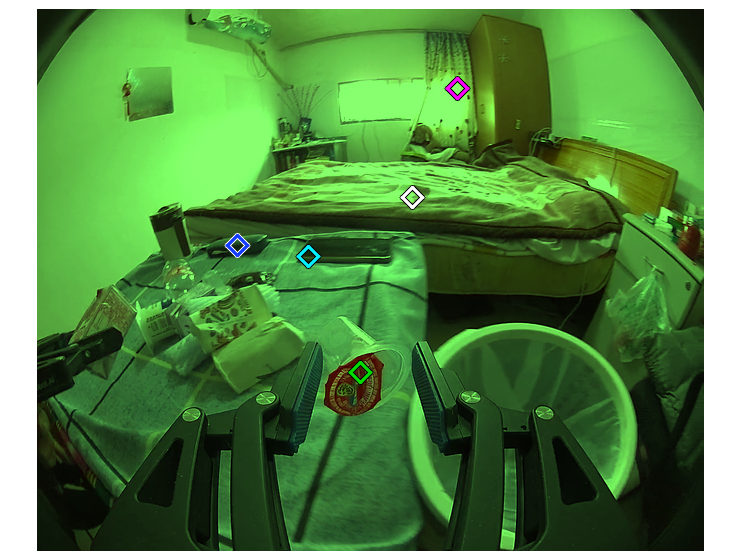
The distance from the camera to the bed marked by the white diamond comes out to 0.94 metres.
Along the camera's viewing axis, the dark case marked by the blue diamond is 0.46 metres out.
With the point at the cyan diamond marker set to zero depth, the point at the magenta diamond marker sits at 1.51 metres.
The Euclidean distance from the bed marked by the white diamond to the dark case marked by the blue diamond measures 0.70 metres.
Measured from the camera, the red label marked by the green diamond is 0.11 metres away.
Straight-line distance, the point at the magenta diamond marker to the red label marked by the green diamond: 2.92 metres.
